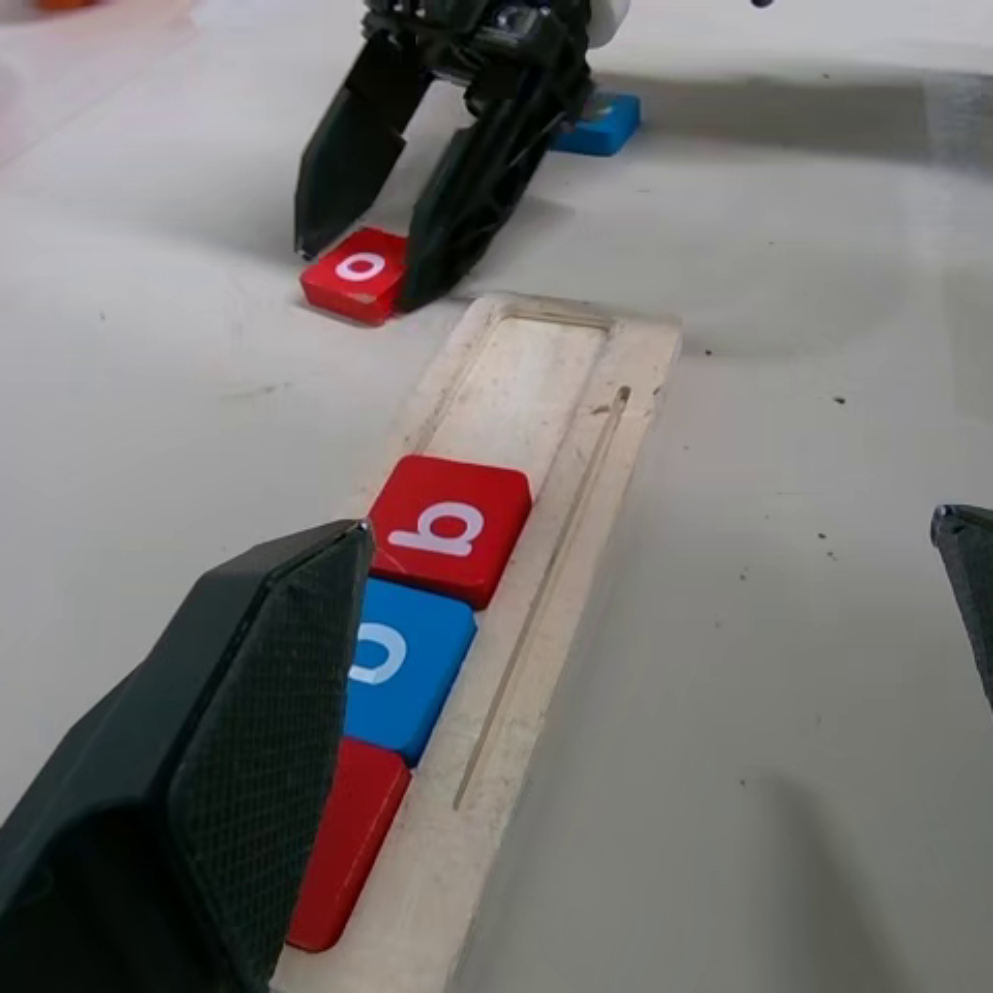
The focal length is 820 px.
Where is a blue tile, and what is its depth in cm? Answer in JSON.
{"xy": [414, 636], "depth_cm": 15.2}
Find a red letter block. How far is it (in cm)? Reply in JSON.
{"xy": [447, 518], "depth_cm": 17.1}
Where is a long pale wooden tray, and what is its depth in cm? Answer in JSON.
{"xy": [545, 387], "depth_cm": 20.8}
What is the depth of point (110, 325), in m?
0.24
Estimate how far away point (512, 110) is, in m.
0.23
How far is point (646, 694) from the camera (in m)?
0.15
